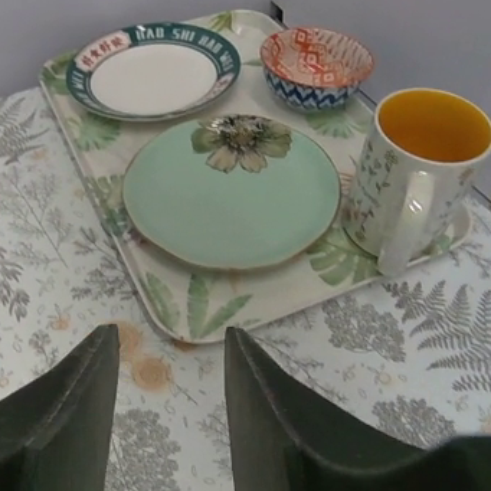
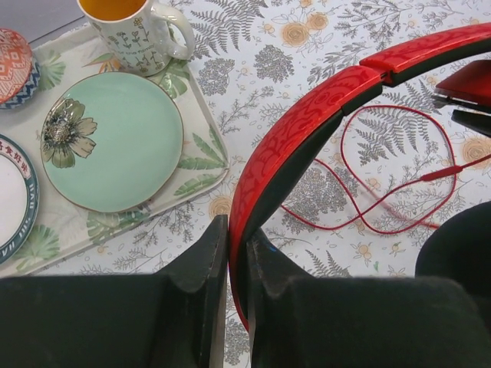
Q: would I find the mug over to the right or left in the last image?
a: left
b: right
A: a
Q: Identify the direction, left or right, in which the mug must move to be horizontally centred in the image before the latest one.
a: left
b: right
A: a
